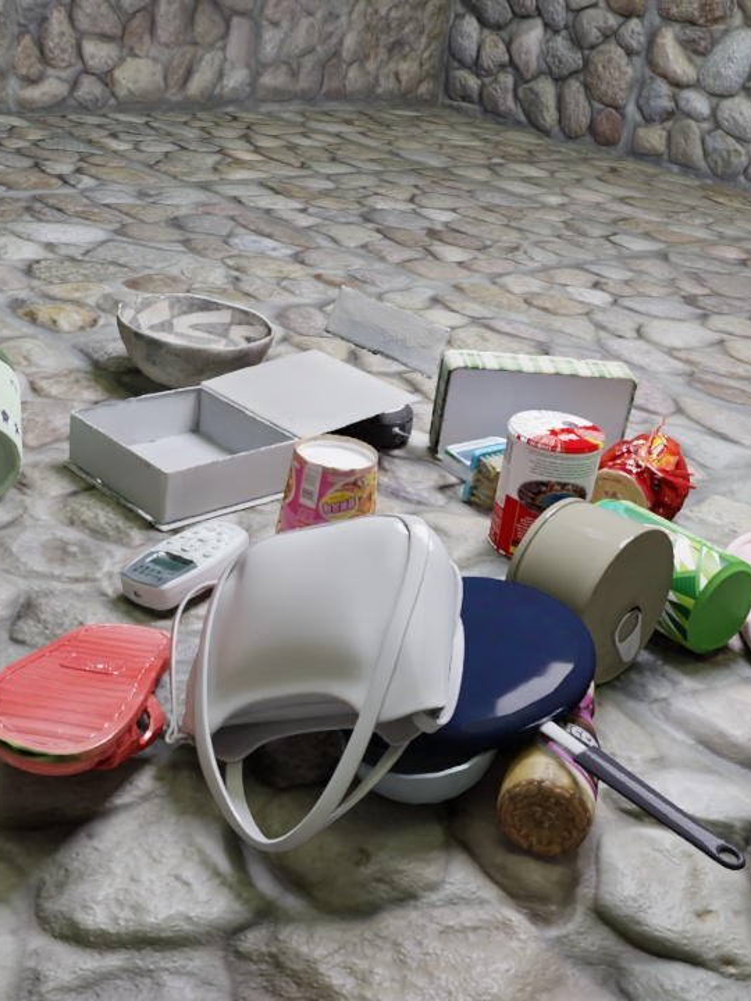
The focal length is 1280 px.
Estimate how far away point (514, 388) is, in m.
1.315
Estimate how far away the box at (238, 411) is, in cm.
126.4
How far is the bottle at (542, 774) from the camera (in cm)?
84.7
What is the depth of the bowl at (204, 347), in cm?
143.4
